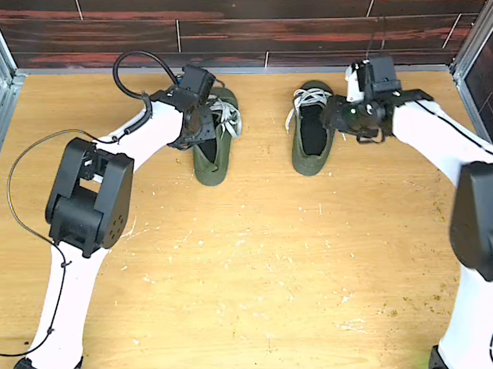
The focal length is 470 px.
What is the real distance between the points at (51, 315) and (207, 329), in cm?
30.9
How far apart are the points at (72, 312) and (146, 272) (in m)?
0.28
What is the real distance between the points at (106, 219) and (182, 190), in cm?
42.1
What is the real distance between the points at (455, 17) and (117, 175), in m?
0.95
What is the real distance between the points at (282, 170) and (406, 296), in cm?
33.7
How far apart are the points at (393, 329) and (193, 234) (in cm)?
39.8
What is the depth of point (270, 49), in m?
1.21
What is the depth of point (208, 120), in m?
0.97
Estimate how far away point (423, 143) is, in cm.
65.4
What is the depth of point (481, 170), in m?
0.53
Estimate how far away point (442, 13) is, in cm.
112.7
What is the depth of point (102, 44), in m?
1.18
